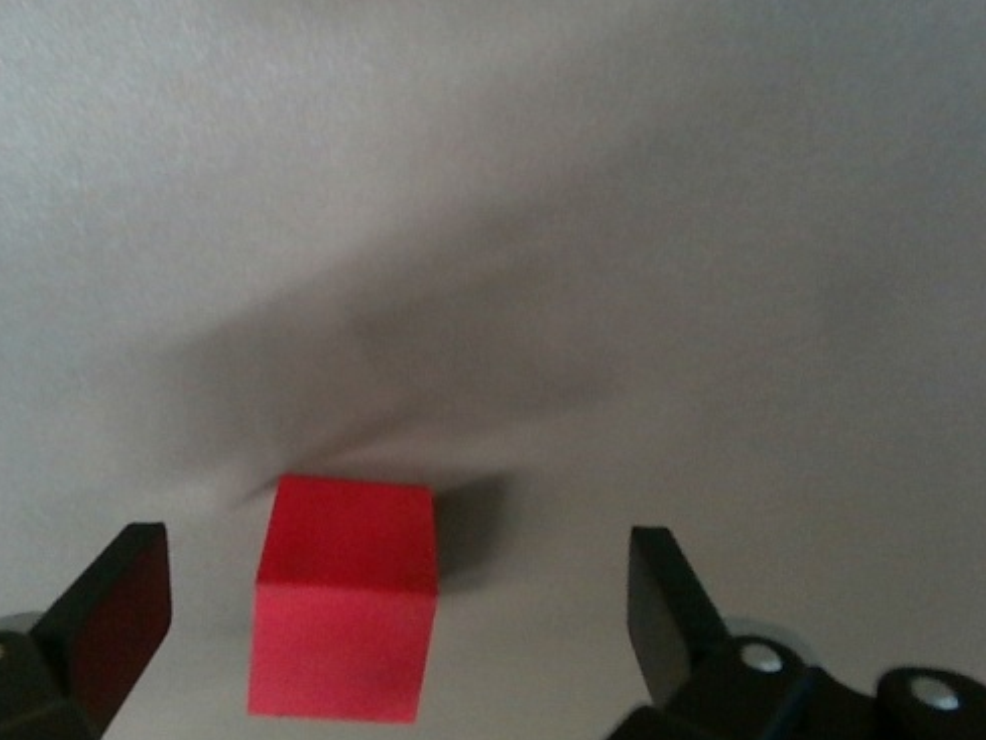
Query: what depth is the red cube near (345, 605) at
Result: Around 5.8 inches.
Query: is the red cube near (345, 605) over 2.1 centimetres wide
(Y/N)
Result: Y
